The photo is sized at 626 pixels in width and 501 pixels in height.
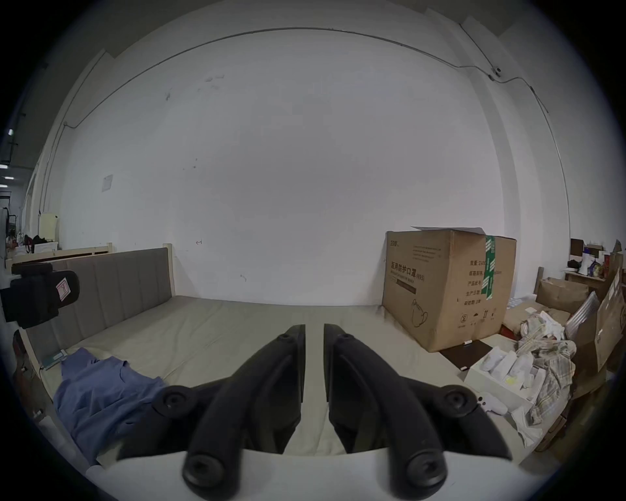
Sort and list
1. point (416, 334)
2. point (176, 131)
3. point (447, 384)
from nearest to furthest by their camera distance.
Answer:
point (447, 384) < point (416, 334) < point (176, 131)

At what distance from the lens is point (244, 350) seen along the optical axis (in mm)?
610

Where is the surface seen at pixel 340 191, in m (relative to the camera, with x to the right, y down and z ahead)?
(0.174, -0.367, 1.108)

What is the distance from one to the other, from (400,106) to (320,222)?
114.8 cm

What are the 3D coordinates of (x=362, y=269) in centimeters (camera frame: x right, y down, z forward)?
(31.6, 11.9, 115.3)

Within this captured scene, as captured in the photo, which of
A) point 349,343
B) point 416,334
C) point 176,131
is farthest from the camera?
point 176,131

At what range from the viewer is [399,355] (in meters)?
0.591

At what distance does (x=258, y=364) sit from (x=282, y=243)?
1.075m

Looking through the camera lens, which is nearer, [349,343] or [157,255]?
[349,343]

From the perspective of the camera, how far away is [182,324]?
0.715 metres

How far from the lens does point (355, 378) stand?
6.3 centimetres

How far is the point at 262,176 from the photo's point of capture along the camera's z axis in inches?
42.94

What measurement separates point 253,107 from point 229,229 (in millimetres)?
921

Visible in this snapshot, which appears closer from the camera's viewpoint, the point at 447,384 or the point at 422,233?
the point at 447,384

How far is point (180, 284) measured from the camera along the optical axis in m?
1.126

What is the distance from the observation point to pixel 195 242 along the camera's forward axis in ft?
3.647

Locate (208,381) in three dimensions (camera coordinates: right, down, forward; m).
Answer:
(-0.314, 0.391, 0.408)

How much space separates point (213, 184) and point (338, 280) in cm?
104.4

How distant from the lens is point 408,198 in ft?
3.660

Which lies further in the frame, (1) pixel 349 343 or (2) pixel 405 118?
(2) pixel 405 118

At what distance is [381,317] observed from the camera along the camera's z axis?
95.6cm

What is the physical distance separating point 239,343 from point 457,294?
0.882m

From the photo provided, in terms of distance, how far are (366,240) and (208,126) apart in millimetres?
1433
